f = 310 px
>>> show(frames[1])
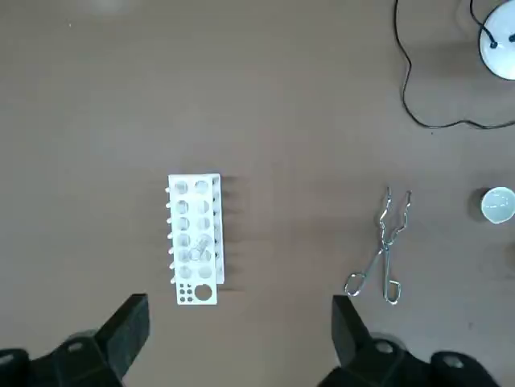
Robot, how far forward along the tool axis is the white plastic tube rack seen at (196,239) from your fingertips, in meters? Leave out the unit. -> 0.363
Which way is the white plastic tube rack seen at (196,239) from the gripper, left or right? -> left
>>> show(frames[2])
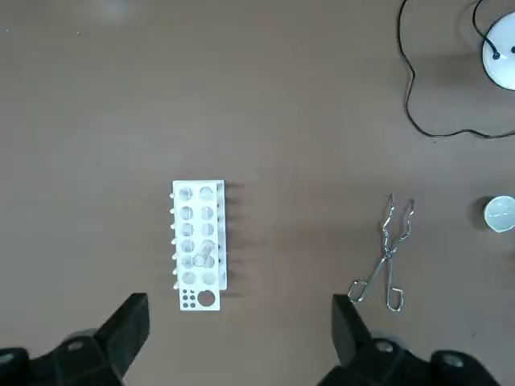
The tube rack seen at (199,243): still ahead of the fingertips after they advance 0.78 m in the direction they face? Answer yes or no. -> no
